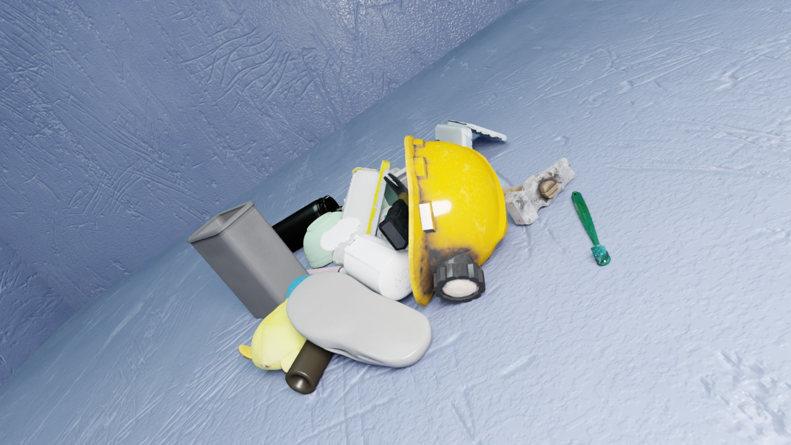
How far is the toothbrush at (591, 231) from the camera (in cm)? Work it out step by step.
Edges: (572, 192), (606, 265)
Actual size parallel to the image plane ≈ 10.1 cm
Apparent size = √((606 - 572)² + (265 - 192)²) = 81 px
Focal length ≈ 570 px
Depth = focal length × actual size / apparent size = 570 × 10.1 / 81 = 71.1 cm
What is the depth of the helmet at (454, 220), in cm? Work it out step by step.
Edges: (419, 138), (424, 305)
Actual size parallel to the image plane ≈ 23.6 cm
Apparent size = √((424 - 419)² + (305 - 138)²) = 167 px
Depth = focal length × actual size / apparent size = 570 × 23.6 / 167 = 80.6 cm
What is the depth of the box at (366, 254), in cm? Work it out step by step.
Edges: (324, 233), (411, 290)
Actual size parallel to the image plane ≈ 15.8 cm
Apparent size = √((411 - 324)² + (290 - 233)²) = 104 px
Depth = focal length × actual size / apparent size = 570 × 15.8 / 104 = 86.6 cm
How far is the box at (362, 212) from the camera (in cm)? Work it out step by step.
Edges: (362, 168), (362, 278)
Actual size parallel to the image plane ≈ 21.4 cm
Apparent size = 278 - 168 = 110 px
Depth = focal length × actual size / apparent size = 570 × 21.4 / 110 = 110.9 cm
